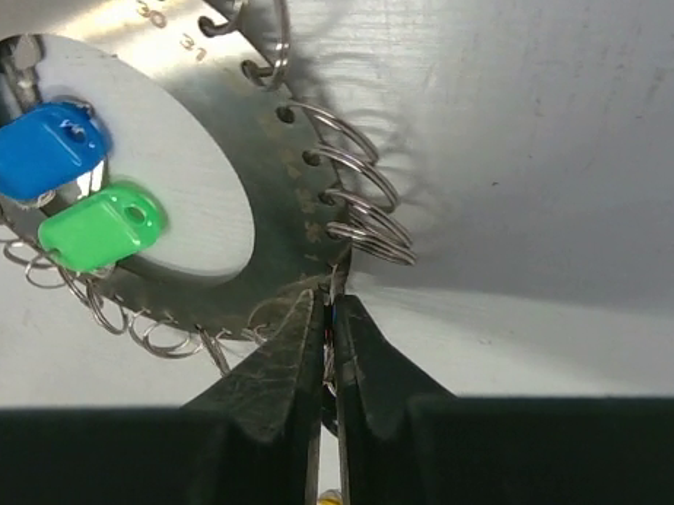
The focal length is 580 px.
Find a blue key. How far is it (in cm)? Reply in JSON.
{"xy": [53, 143], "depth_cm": 15.8}
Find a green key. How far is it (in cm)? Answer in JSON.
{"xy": [114, 224], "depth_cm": 17.5}
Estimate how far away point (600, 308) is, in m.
0.133
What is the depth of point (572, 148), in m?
0.108
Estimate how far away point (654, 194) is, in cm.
10.8
